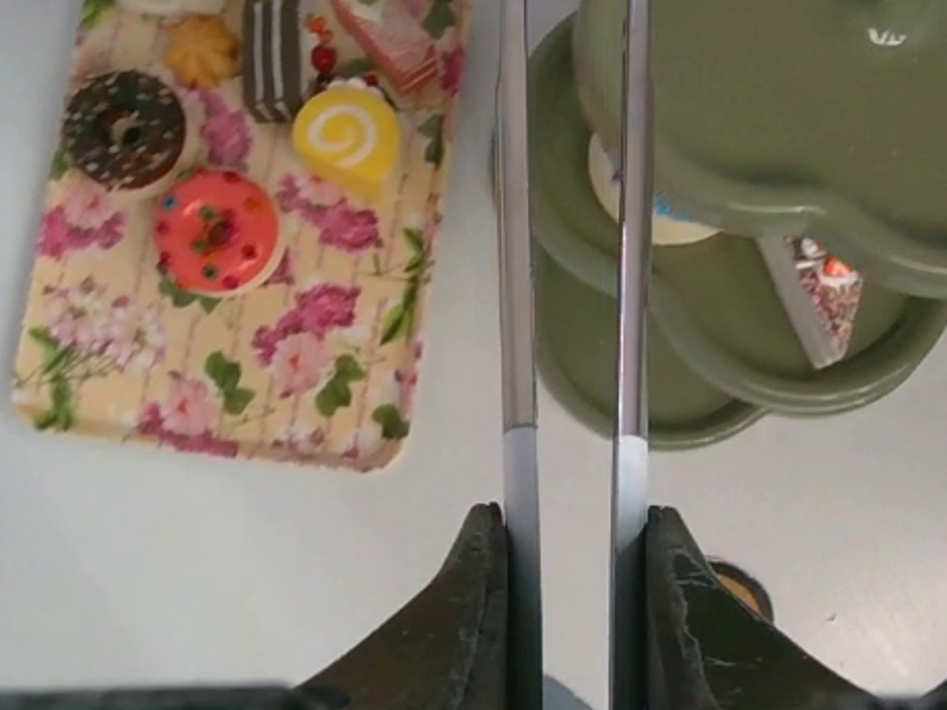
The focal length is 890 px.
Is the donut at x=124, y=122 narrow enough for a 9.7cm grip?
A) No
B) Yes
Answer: B) Yes
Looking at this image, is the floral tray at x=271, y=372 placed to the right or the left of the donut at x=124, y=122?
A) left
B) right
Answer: B) right
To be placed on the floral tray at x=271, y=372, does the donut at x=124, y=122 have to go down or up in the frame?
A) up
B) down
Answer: B) down
